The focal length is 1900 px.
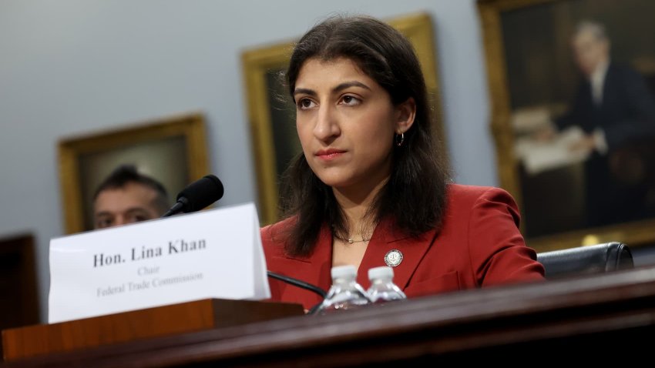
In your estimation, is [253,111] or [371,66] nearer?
[371,66]

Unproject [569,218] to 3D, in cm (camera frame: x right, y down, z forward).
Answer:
(150, 21, 1175)

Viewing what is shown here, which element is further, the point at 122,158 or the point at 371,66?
the point at 122,158

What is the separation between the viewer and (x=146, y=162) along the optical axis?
1381 centimetres

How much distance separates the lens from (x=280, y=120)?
13.1m

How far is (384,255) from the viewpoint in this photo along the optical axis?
235 inches

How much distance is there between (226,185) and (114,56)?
1.47 m

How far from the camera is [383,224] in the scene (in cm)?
619

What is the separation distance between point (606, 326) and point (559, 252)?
3.53m

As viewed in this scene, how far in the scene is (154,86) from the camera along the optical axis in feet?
45.7

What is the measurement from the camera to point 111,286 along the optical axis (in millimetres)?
3932

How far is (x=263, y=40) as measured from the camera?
43.8 ft

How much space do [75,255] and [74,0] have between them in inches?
414

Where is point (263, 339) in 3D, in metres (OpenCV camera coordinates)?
(-0.10, 0.24, 2.92)

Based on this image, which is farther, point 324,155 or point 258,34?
point 258,34

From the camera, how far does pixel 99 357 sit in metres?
3.15

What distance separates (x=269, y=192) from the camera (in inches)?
515

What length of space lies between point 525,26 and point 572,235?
1.39 metres

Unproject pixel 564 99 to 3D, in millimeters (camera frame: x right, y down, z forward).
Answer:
(1484, -529, 11882)

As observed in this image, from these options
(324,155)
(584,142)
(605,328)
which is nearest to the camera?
(605,328)

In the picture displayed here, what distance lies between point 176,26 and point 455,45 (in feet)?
7.84

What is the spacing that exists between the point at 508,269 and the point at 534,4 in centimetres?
681

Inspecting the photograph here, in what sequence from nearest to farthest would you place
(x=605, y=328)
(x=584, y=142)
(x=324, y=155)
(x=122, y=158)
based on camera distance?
1. (x=605, y=328)
2. (x=324, y=155)
3. (x=584, y=142)
4. (x=122, y=158)
